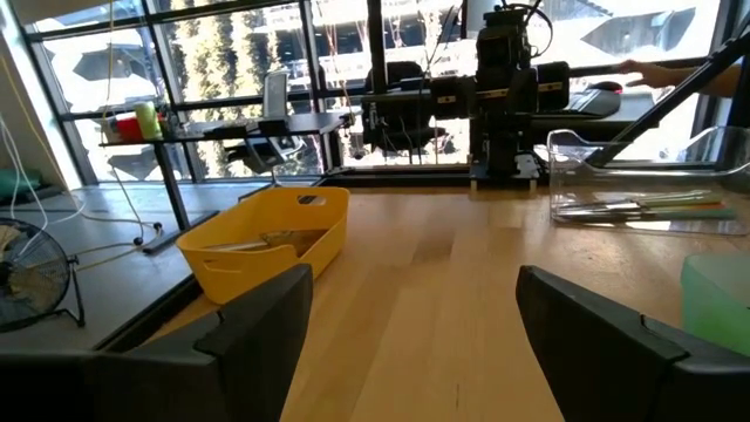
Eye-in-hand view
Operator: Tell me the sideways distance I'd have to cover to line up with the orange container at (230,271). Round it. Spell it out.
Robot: Seventeen centimetres left
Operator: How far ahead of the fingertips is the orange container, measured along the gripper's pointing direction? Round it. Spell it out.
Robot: Twenty-seven centimetres
